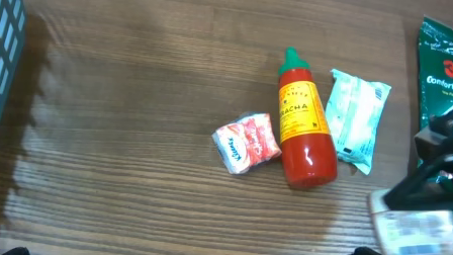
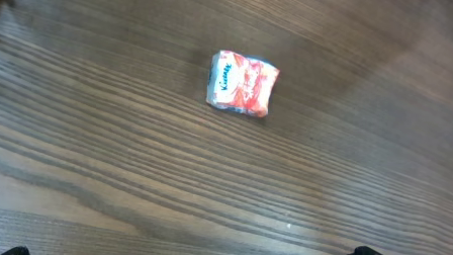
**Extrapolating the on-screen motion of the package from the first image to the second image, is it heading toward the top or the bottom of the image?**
the top

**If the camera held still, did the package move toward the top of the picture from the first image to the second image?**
yes

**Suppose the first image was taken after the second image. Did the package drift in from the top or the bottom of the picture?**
the top

